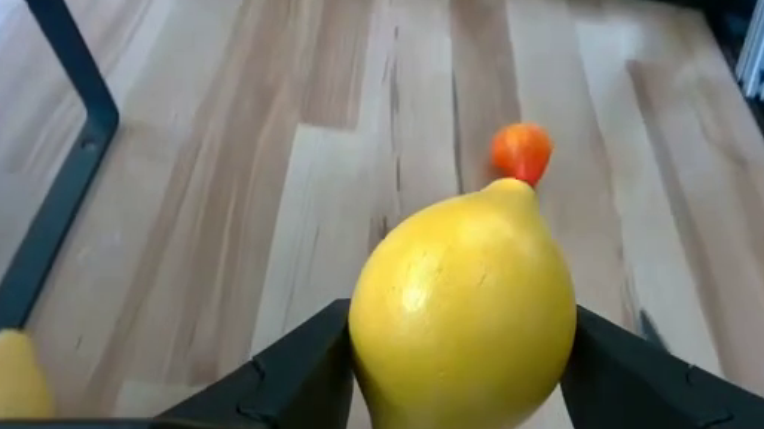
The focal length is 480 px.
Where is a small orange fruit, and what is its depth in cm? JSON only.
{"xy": [522, 146], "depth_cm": 25.2}
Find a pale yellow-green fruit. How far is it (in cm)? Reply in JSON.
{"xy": [463, 309], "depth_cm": 8.2}
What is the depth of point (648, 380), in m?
0.070
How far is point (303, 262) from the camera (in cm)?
22.1
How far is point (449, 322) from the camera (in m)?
0.082
